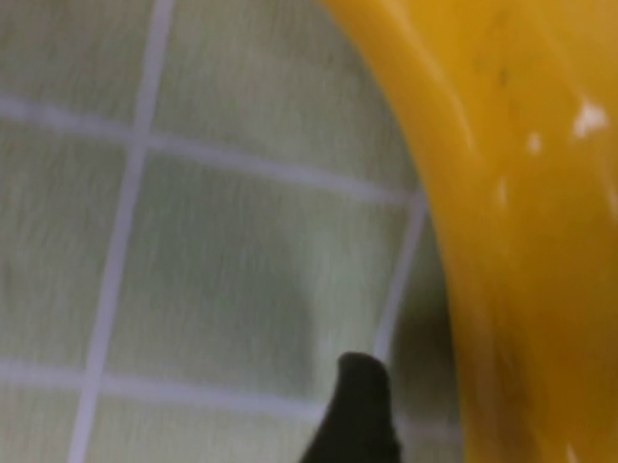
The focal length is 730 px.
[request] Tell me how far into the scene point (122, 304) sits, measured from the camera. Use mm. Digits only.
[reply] 111
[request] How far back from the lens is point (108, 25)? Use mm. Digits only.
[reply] 105
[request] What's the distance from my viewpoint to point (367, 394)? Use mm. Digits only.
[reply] 98
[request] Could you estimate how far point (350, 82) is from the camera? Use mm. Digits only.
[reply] 112
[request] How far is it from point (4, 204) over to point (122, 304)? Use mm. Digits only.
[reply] 22
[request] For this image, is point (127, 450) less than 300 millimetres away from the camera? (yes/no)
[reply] Yes
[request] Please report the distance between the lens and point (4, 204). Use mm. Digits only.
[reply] 106
